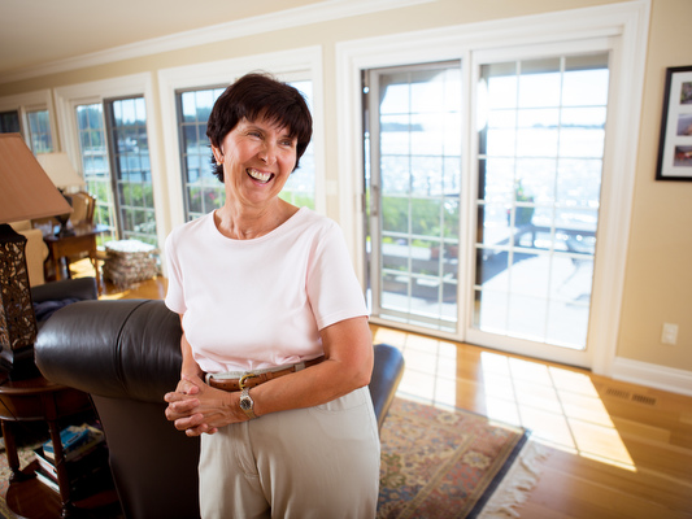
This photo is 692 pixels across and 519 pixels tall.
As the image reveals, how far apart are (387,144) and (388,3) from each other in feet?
3.14

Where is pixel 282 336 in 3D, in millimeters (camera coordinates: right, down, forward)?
(-134, 162, 1054)

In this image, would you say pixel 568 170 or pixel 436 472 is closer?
pixel 436 472

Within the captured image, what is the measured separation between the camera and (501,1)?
3078 millimetres

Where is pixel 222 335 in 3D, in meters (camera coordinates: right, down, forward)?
(-0.27, 0.16, 1.09)

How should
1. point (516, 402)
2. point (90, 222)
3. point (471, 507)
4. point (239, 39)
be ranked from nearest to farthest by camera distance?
point (471, 507) → point (516, 402) → point (239, 39) → point (90, 222)

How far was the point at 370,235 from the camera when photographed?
159 inches

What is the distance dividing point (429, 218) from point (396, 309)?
816 mm

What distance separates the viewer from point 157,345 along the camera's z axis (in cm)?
128

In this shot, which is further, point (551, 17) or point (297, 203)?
point (297, 203)

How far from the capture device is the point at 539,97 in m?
3.12

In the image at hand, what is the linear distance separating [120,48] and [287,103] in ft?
16.5

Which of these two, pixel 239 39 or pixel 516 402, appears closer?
pixel 516 402

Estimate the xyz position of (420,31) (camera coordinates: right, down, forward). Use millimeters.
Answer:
(496, -1533, 3406)

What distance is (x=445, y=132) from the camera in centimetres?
353

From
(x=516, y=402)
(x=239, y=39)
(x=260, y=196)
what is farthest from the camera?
(x=239, y=39)

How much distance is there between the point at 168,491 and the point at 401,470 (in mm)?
1130

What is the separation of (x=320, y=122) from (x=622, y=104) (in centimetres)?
211

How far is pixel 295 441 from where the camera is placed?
1034 mm

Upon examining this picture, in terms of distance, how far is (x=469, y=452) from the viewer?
94.9 inches

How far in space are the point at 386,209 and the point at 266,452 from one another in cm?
305

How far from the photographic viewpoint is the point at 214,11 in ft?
12.8

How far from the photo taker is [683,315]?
287 cm
